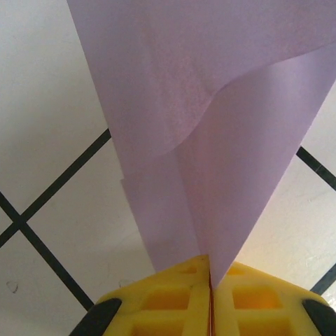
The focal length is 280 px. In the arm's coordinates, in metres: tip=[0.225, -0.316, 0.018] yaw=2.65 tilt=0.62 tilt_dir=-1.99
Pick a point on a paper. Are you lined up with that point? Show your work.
Paper: at (221, 134)
Spot straight below the gripper: (212, 264)
Gap right in the image ≈ 0.004 m
Gap up in the image ≈ 0.050 m
Image right, in the arm's axes = (cos(yaw), sin(yaw)) = (cos(2.65), sin(2.65)) = (-0.882, 0.472)
Image up, in the arm's axes = (-sin(yaw), cos(yaw)) = (-0.472, -0.882)
Move = gap right × image right + gap up × image up = 0.004 × (-0.882, 0.472) + 0.050 × (-0.472, -0.882) = (-0.027, -0.042) m
Target = tip + move = (0.225, -0.316) + (-0.027, -0.042) = (0.198, -0.358) m
Distance to move = √((-0.027)² + (-0.042)²) = 0.050 m
Lined up (within 0.02 m)? 0.050 ≥ 0.02, so no
